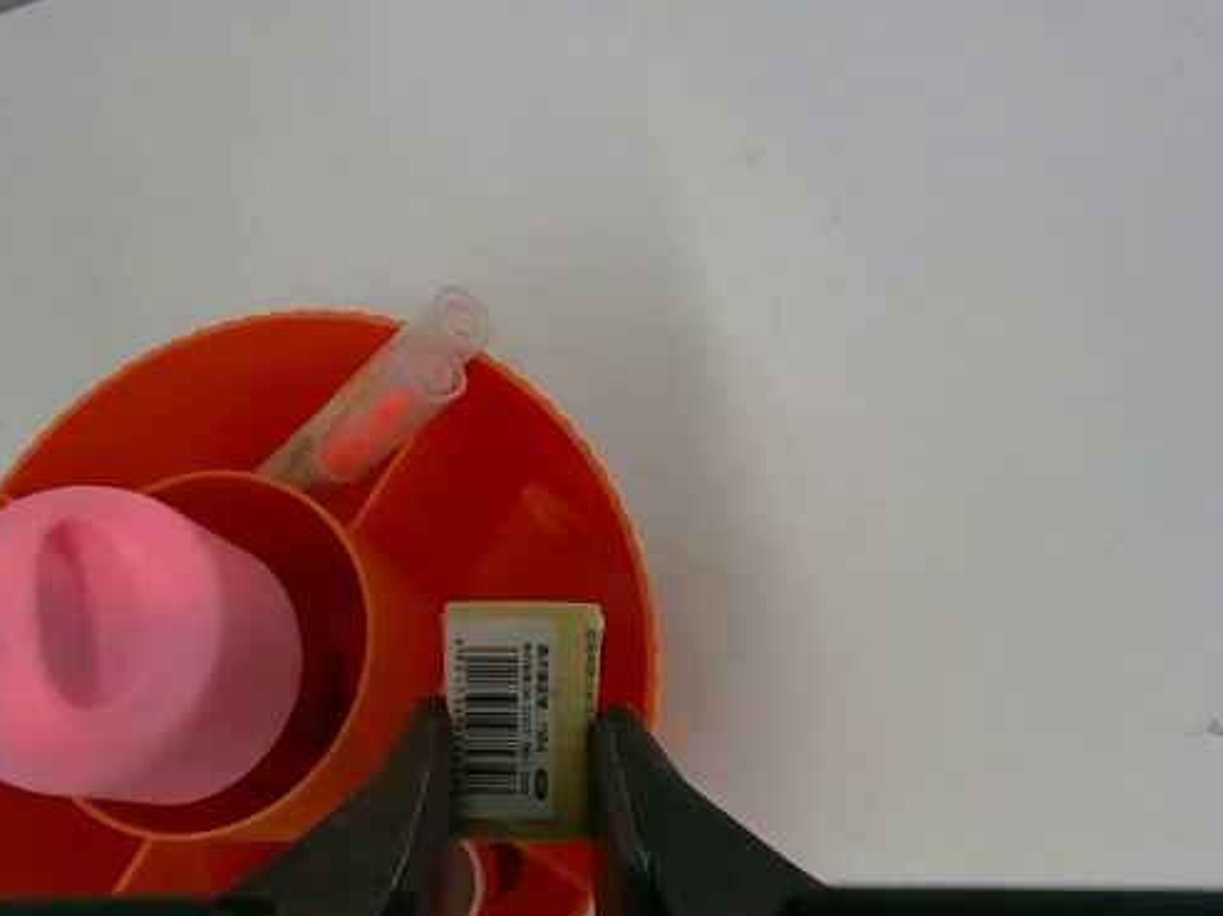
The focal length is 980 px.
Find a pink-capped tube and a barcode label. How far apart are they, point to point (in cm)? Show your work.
Pink-capped tube: at (107, 644), depth ≈ 12.3 cm
Barcode label: at (524, 713), depth ≈ 13.8 cm
Difference across the image ≈ 5.3 cm
Depth difference = 13.8 − 12.3 = 1.5 cm
Straight-line distance = √(difference across the image² + depth difference²) = √(5.3² + 1.5²) = 5.5 cm
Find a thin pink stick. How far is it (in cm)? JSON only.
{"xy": [385, 400], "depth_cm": 18.0}
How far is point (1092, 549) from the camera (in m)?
0.25
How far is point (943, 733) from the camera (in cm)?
24.8
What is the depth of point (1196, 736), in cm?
23.8
